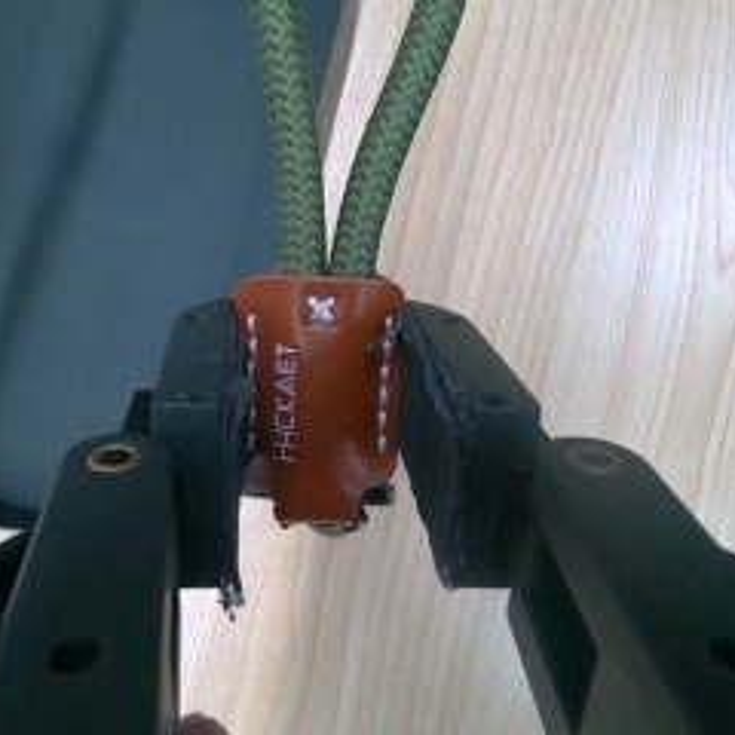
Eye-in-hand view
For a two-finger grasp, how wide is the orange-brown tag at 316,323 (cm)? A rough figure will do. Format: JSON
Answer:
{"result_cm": 2}
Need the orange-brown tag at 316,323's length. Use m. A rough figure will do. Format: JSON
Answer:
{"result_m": 0.03}
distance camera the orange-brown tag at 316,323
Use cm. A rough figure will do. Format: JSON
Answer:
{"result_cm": 9}
